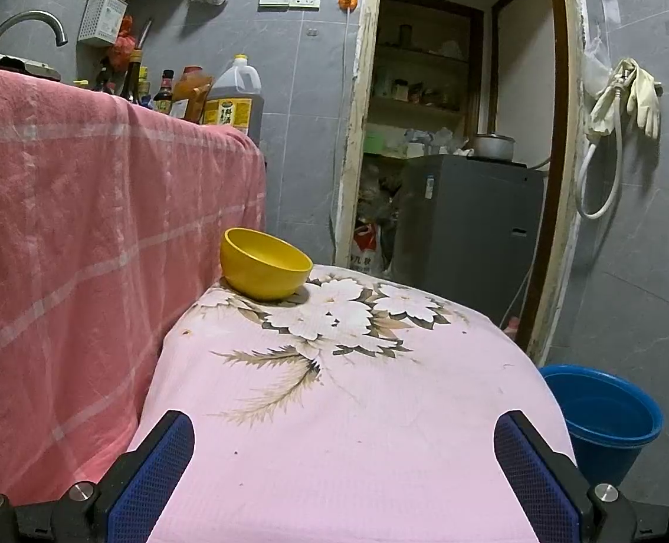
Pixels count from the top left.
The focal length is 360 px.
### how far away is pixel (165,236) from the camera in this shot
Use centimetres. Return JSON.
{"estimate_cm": 35.8}

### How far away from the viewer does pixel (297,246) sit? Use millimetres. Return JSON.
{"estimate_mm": 989}

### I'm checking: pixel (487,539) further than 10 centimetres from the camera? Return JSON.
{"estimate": true}

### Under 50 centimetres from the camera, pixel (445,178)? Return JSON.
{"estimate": false}

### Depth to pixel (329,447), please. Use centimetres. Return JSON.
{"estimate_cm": 24.3}

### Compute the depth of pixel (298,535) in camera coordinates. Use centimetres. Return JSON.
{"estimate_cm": 16.2}

